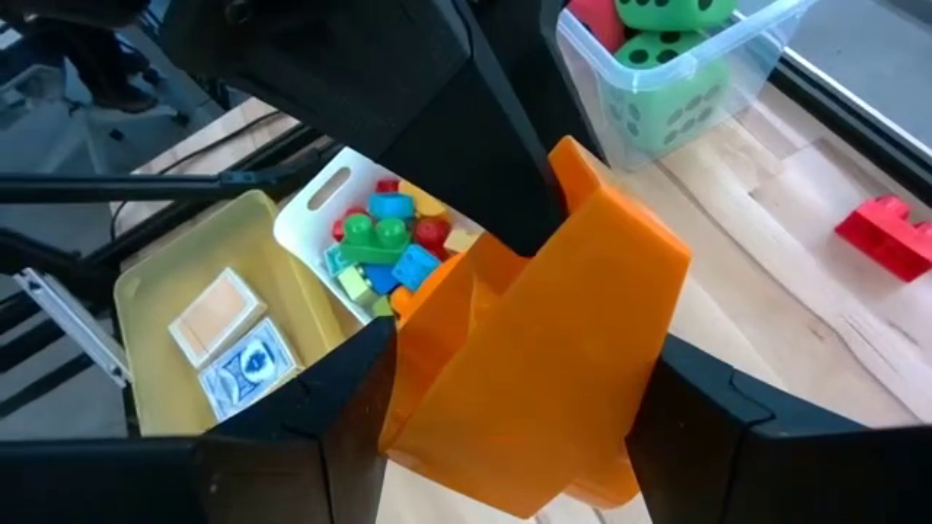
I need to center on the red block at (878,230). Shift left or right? right
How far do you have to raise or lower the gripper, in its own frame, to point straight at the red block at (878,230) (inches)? 2.0 down
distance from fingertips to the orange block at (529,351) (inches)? 1.1
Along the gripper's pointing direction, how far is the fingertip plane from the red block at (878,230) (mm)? 248
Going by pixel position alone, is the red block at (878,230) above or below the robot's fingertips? above
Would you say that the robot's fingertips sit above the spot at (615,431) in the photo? yes
